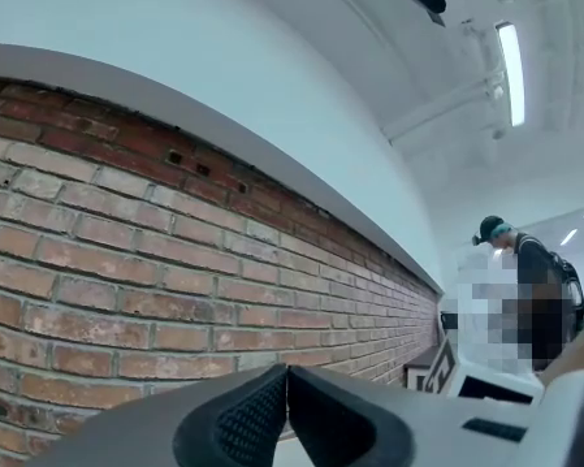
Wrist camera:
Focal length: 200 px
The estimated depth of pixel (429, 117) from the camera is 163.0 centimetres.
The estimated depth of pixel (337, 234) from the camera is 86.0 centimetres.
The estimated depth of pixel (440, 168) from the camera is 263.6 centimetres.
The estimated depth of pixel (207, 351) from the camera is 34.3 centimetres.
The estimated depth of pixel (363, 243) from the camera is 102.9 centimetres.
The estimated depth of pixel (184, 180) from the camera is 44.9 centimetres.
